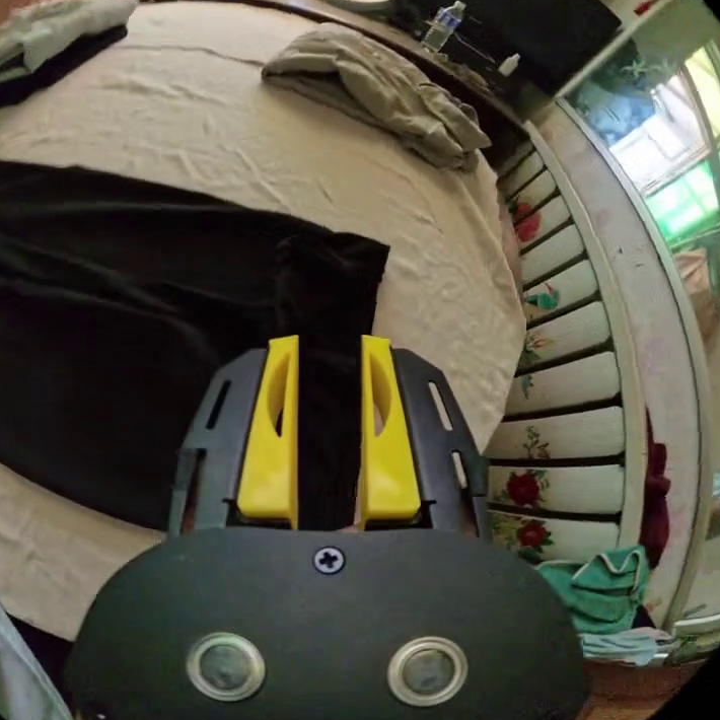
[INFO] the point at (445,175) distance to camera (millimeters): 419
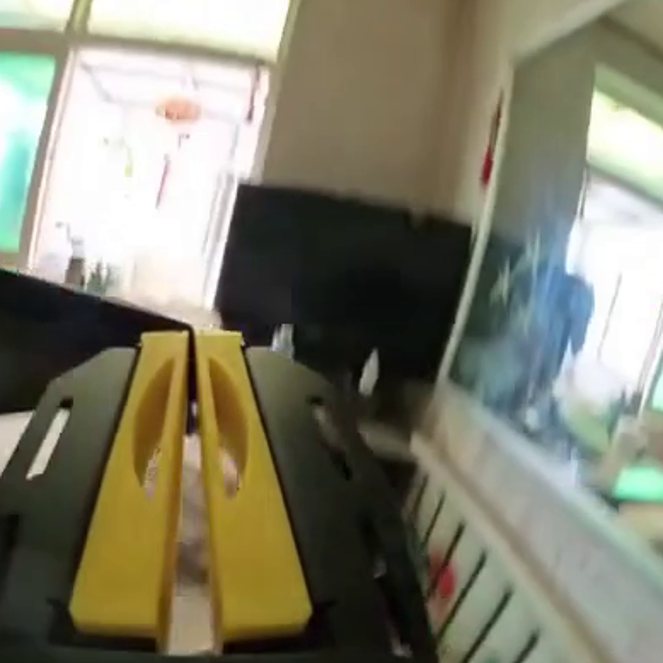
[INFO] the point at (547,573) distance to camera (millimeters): 905
